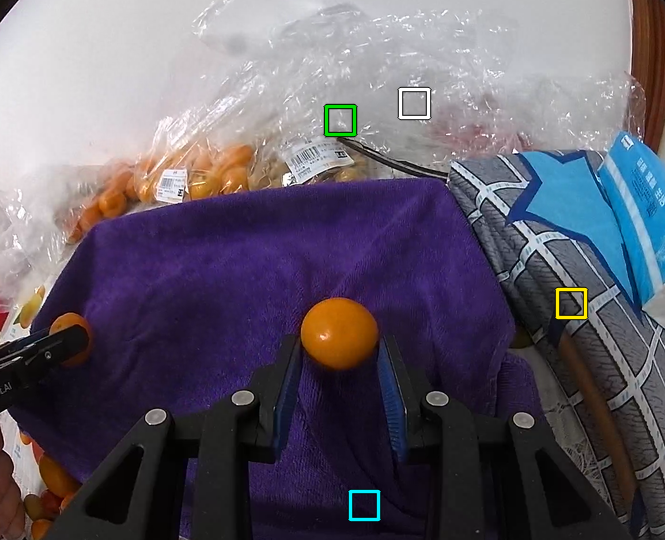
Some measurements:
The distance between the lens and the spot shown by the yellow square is 0.096 m.
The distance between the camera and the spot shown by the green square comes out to 0.242 m.
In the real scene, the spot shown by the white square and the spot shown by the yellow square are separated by 0.232 m, point to point.
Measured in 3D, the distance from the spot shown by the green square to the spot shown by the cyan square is 0.278 m.
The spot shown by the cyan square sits 0.090 m from the camera.
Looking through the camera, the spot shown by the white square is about 0.244 m away.
